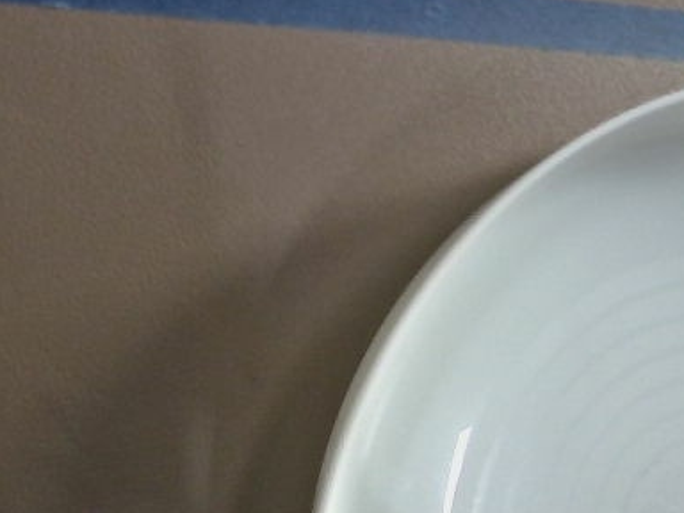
Query: Is the camera closer to the surface at [9, 353] than to the surface at [506, 130]? Return a boolean.
Result: True
Query: Please report the distance between the lens and the plate @ [631, 431]. Report lengths in mm. Number only.
Result: 171
Query: Let me know the depth of the surface at [399, 97]. Report lengths in mm. Number only.
Result: 152
Query: How far is the surface at [335, 355] from where the picture was taken? Report lengths in mm. Number only.
Result: 153
Query: The surface at [177, 179] is how far from the camera? Report lengths in mm. Number only.
Result: 139
